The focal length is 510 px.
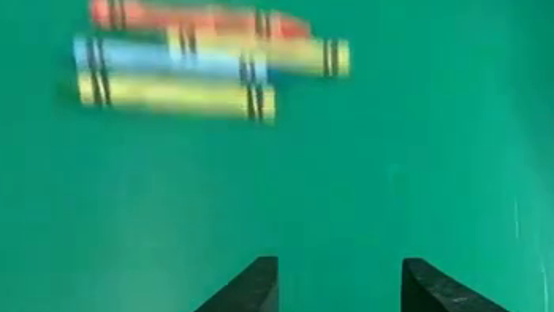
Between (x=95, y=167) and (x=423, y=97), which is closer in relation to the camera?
(x=95, y=167)

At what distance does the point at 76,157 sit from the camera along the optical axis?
0.202m

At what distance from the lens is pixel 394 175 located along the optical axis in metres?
0.215

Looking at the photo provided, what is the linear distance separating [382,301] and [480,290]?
0.042m

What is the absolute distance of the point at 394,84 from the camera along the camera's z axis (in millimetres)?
232

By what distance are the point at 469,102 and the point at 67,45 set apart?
0.175m

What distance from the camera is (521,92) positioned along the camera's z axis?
0.784ft

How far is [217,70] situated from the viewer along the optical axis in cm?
21.7

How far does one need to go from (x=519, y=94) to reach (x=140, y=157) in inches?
6.82

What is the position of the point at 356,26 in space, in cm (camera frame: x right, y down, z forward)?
(3.7, -5.9, 24.1)

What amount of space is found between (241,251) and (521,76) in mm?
157

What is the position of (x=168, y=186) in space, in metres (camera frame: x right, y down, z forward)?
(-0.042, 0.012, 0.201)

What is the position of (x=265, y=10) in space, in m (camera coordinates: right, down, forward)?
(-0.005, -0.065, 0.238)

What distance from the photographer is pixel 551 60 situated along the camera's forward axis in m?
0.248

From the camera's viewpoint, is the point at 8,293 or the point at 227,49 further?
the point at 227,49

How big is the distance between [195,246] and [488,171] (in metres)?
0.129

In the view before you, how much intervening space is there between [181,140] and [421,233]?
0.104 metres

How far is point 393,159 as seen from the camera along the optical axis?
0.714ft

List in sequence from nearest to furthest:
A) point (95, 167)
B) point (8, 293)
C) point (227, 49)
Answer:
point (8, 293)
point (95, 167)
point (227, 49)

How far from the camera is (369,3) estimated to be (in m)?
0.247

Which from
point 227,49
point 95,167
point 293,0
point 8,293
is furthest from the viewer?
point 293,0

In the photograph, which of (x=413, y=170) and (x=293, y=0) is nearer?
(x=413, y=170)

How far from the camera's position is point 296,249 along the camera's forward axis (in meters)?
0.198
